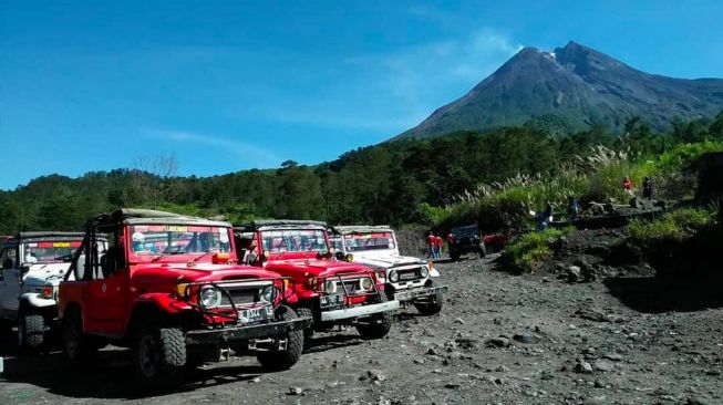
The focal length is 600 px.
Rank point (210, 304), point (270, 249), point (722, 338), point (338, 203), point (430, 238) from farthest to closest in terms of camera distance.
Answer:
point (338, 203)
point (430, 238)
point (270, 249)
point (722, 338)
point (210, 304)

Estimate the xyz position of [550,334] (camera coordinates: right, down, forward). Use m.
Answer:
(2.92, 2.04, 9.22)

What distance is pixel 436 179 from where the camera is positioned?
50.4 m

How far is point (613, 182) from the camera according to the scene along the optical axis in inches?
953

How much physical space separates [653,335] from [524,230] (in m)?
17.2

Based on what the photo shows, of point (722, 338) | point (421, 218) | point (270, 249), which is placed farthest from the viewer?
point (421, 218)

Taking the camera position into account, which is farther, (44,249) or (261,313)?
(44,249)

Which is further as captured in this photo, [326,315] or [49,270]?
[49,270]

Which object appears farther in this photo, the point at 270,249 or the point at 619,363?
the point at 270,249

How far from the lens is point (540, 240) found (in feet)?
59.8

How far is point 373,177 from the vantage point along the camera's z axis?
76.4m

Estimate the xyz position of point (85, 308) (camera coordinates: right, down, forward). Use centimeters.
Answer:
(-376, 144, 815)

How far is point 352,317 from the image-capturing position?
8680mm

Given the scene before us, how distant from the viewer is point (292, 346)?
298 inches

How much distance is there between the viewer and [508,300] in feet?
44.2

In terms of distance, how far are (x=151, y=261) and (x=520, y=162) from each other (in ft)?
151

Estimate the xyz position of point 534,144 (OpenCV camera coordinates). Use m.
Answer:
(16.10, -5.42, 55.72)

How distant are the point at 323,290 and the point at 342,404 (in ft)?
9.79

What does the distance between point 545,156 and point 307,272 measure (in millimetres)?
46577

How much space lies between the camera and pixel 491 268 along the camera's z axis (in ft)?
64.5

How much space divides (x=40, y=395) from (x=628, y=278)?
41.5 feet

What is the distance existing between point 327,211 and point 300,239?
50.5 m

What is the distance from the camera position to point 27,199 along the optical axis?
7538 cm
